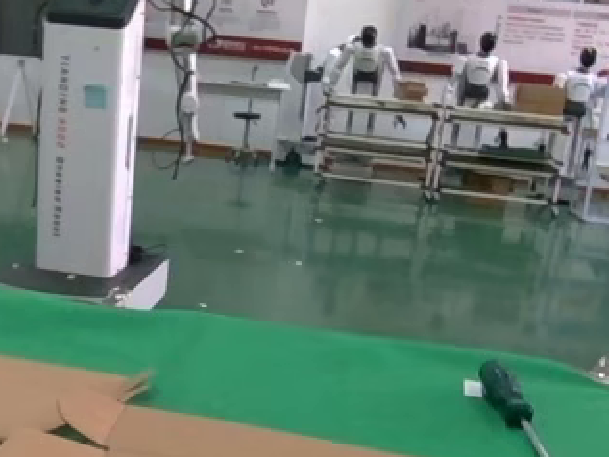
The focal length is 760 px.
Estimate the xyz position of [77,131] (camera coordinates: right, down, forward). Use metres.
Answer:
(-0.736, -0.315, 2.411)

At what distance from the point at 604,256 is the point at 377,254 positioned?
5.183 ft

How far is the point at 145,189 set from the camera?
543.7 cm

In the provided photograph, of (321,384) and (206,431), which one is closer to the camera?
(206,431)

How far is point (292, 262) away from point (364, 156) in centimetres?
241.8

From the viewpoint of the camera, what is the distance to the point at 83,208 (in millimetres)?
2456

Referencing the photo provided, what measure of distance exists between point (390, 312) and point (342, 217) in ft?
5.810

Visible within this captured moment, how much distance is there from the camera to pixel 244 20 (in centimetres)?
660.0

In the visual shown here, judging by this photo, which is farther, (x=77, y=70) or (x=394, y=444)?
(x=77, y=70)

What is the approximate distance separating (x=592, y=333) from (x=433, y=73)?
3.504 m

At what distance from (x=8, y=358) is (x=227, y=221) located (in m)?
4.124

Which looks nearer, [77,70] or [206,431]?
[206,431]

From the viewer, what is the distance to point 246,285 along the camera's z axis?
3.631 m

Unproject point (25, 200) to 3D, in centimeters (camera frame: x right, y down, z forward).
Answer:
(-183.6, -18.8, 482.5)

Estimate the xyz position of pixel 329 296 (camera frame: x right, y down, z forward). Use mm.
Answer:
(112, 328, 3612)

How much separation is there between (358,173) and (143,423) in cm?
591.4

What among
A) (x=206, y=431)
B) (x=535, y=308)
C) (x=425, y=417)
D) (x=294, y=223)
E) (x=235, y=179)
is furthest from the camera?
(x=235, y=179)

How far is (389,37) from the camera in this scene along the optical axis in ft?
21.632

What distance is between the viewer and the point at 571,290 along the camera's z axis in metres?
4.153

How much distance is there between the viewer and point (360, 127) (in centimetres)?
633.2

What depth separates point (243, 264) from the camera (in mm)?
3946

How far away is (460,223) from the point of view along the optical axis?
5.411 metres

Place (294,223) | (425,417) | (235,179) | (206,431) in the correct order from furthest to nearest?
1. (235,179)
2. (294,223)
3. (425,417)
4. (206,431)
